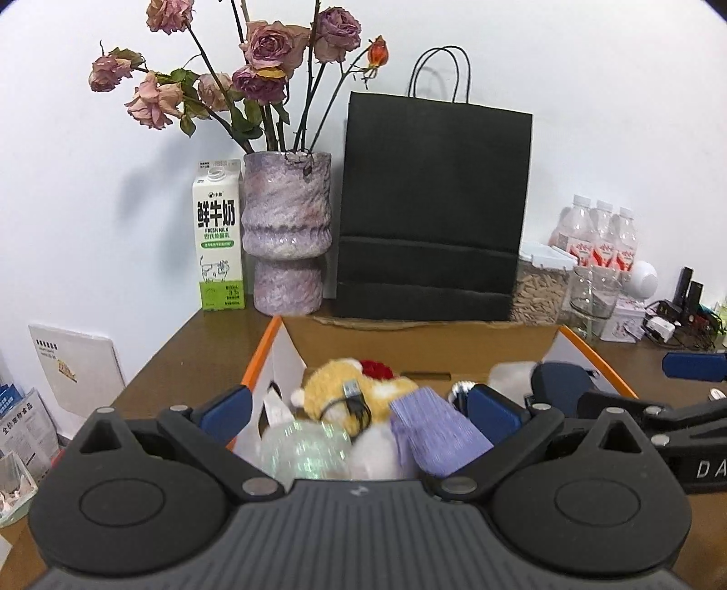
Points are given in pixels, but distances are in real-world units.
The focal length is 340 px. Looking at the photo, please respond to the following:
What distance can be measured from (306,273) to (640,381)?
1.747ft

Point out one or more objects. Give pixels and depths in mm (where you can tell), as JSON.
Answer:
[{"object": "open cardboard box", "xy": [423, 347], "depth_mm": 368}, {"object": "shiny clear ball", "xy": [305, 454]}, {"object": "milk carton", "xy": [218, 236], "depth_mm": 479}, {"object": "yellow plush toy", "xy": [332, 390], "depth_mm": 263}, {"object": "black paper bag", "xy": [432, 209], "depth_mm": 443}]

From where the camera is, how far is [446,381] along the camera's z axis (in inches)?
14.77

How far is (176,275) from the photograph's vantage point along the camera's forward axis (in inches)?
24.25

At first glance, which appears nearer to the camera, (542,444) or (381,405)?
(542,444)

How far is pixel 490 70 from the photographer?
17.60 inches

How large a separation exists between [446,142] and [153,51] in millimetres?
600

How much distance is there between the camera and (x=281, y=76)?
11.80 inches

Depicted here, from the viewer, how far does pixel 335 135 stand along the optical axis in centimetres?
50.8

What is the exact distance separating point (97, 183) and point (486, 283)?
0.80 m

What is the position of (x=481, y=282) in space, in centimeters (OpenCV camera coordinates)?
(17.6, -3.0, 47.3)

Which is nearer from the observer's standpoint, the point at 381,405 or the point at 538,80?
the point at 381,405

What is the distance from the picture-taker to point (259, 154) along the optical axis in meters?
0.41

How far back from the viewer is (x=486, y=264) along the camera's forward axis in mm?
462

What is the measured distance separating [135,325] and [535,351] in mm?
798

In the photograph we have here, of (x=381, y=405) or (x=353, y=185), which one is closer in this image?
(x=381, y=405)

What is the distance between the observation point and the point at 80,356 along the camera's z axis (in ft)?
2.31

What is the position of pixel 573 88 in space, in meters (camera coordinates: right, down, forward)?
(0.393, -0.398, 0.440)
